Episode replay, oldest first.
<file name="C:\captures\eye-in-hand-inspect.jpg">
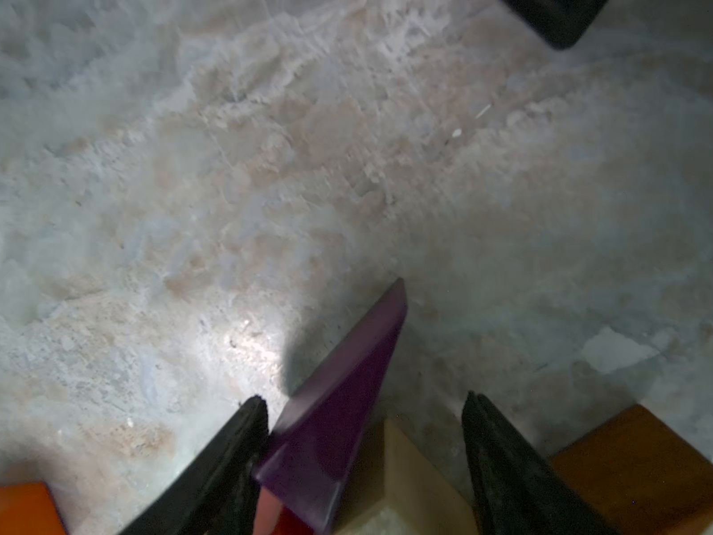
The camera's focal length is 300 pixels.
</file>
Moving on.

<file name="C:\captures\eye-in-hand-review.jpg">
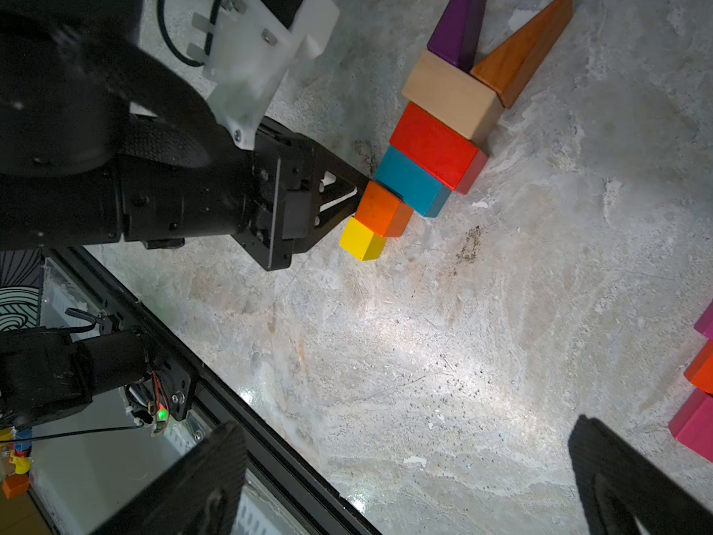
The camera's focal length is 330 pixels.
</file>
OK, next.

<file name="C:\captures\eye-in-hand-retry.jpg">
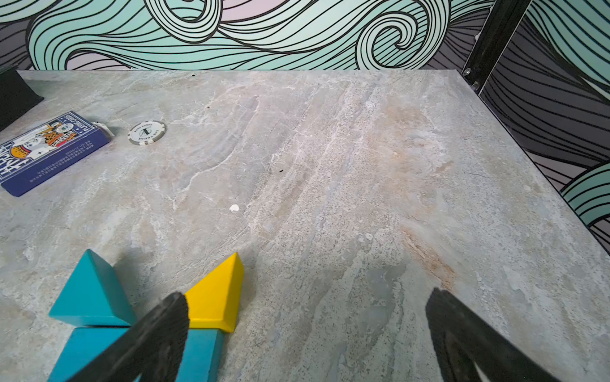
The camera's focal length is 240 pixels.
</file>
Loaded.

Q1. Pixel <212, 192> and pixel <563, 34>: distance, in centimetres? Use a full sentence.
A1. Between pixel <212, 192> and pixel <563, 34>, the distance is 47.5 centimetres.

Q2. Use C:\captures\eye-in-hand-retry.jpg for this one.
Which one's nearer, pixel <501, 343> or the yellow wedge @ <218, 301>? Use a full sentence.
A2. Between pixel <501, 343> and the yellow wedge @ <218, 301>, the one more in the foreground is pixel <501, 343>.

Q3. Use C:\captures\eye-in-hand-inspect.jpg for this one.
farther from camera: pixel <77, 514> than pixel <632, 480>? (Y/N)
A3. Y.

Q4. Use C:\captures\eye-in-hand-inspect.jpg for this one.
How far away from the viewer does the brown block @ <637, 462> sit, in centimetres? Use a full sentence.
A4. The image puts the brown block @ <637, 462> at a depth of 8.5 centimetres.

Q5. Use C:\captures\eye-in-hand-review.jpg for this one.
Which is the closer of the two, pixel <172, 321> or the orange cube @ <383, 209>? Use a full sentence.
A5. Of pixel <172, 321> and the orange cube @ <383, 209>, nearest the camera position is the orange cube @ <383, 209>.

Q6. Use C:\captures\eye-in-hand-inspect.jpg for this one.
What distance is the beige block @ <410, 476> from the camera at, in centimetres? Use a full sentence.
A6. Measured from the camera, the beige block @ <410, 476> is 8.8 centimetres away.

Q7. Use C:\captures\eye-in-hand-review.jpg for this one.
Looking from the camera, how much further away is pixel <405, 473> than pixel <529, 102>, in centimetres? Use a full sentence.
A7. Depth-wise, pixel <405, 473> exceeds pixel <529, 102> by 6.3 centimetres.

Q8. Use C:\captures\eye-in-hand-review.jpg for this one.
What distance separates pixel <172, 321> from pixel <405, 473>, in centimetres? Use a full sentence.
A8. The direct distance between pixel <172, 321> and pixel <405, 473> works out to 31.4 centimetres.

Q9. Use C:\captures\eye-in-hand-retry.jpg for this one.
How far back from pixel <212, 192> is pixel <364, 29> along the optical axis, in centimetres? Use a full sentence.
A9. Seen from the camera, pixel <364, 29> lies further off than pixel <212, 192> by about 15.4 centimetres.

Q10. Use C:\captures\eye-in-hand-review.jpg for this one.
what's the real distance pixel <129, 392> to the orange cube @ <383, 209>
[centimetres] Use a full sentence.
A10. The direct distance between pixel <129, 392> and the orange cube @ <383, 209> works out to 42.8 centimetres.

